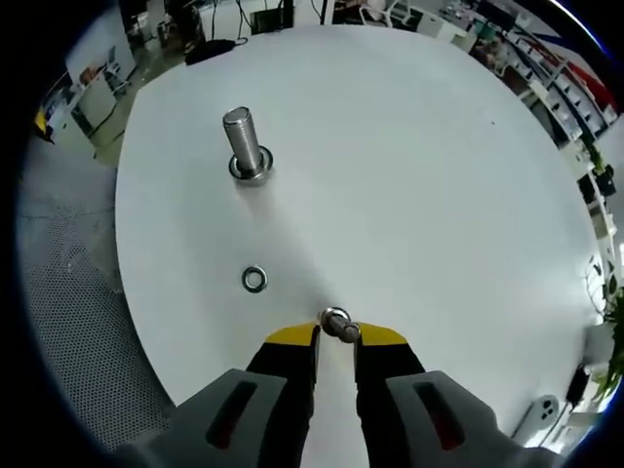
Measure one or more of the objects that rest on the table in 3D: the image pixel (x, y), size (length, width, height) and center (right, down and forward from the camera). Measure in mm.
large silver bolt: [250, 161]; [36, 22, 66]; [-49, -57, 136] mm

